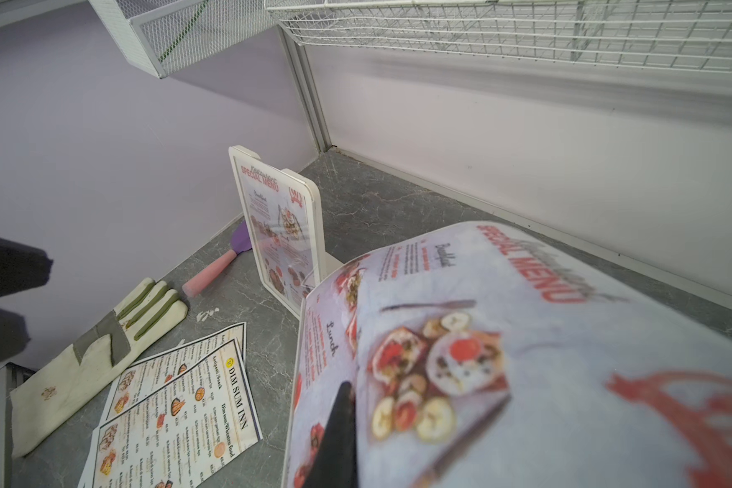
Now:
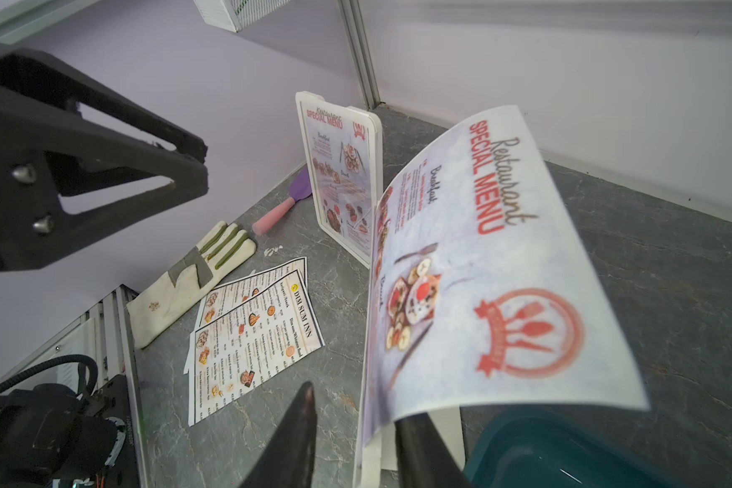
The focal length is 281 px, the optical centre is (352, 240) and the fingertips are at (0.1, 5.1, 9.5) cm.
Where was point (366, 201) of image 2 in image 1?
[308, 268]
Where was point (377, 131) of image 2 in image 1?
[315, 200]
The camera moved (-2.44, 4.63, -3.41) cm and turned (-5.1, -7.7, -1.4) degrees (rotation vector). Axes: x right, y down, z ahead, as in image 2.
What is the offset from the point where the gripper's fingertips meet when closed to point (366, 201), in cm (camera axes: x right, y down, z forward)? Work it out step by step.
Match in image 1: (308, 268)
Lens distortion: small, but non-square pixels can throw off triangulation
Depth ~ 31.5 cm
Right of the camera ~ 1.6 cm
Down from the camera ~ -4.0 cm
Offset = (right, down, depth) - fingertips = (1.6, -4.0, 31.5) - (0.1, 5.1, 9.5) = (1.5, -9.1, 22.0) cm
If I closed now, would that point be between the fingertips? no
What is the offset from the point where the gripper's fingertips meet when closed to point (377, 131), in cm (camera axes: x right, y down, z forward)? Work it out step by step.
Match in image 1: (315, 200)
Lens distortion: small, but non-square pixels can throw off triangulation
Depth ~ 26.4 cm
Right of the camera ~ 2.4 cm
Down from the camera ~ -9.5 cm
Offset = (right, down, depth) - fingertips = (2.4, -9.5, 26.4) - (0.1, 5.1, 9.5) = (2.3, -14.6, 16.9) cm
If I closed now, would that point be between the fingertips? no
